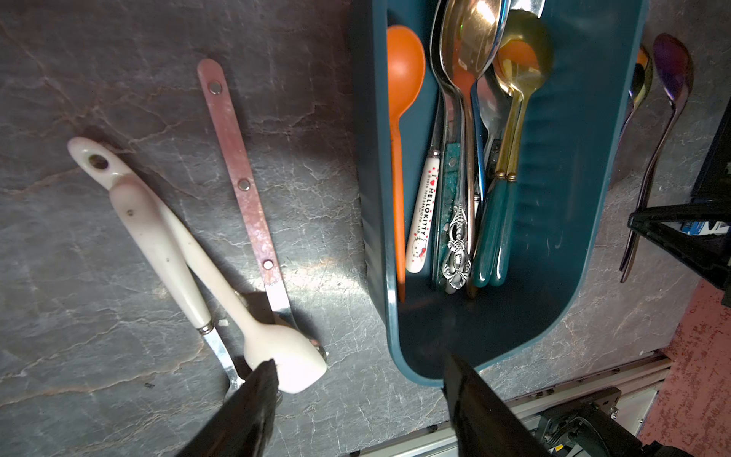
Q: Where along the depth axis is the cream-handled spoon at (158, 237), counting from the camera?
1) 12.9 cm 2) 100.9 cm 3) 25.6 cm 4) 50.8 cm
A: 1)
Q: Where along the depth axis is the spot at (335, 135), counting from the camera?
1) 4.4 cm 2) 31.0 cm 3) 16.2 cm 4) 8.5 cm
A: 3)
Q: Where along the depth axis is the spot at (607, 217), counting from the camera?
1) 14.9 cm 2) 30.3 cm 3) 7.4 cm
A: 2)
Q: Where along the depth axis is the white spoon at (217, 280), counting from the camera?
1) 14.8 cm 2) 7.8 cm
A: 1)
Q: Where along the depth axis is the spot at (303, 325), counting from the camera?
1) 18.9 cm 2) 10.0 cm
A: 1)
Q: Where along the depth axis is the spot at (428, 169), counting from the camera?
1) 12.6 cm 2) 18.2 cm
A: 2)
